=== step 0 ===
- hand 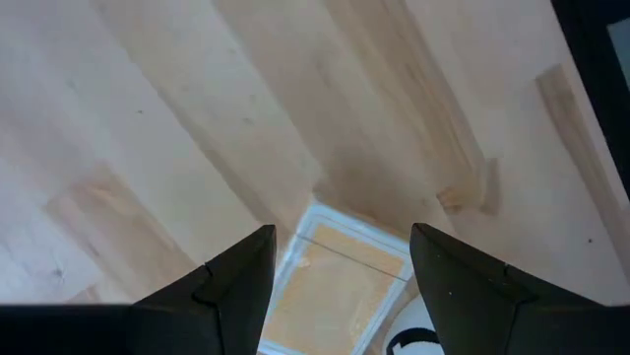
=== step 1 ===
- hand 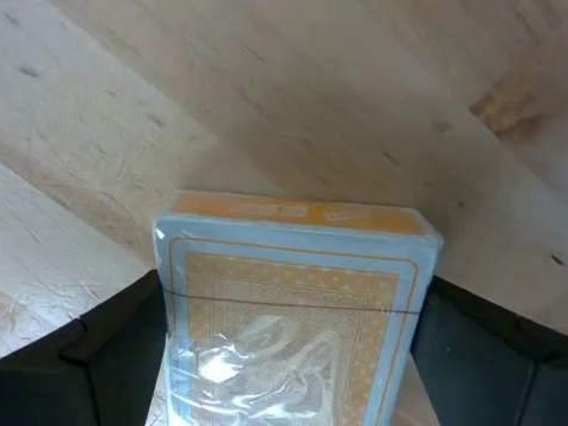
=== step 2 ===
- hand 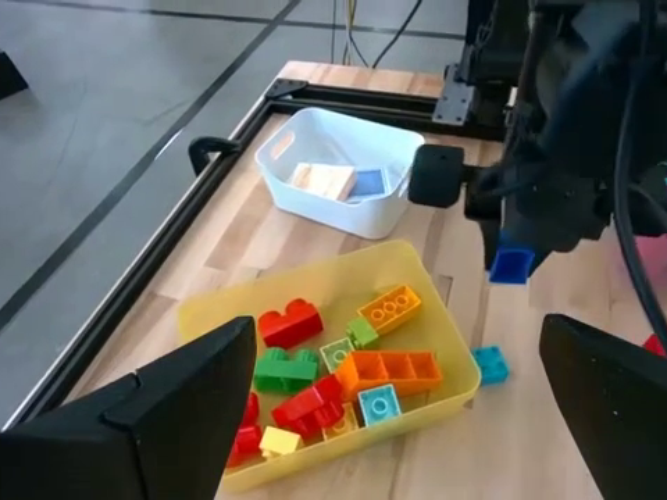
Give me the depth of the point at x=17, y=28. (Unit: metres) 3.48
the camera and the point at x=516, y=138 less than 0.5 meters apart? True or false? true
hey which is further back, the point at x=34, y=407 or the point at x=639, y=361 point at x=34, y=407
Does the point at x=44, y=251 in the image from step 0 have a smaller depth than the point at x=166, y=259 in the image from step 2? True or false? true
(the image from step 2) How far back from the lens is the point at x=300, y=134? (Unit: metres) 0.66
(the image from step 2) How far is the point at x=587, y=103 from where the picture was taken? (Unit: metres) 0.20
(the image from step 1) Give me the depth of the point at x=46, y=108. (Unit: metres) 0.10
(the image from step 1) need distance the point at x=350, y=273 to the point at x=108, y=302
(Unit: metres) 0.05
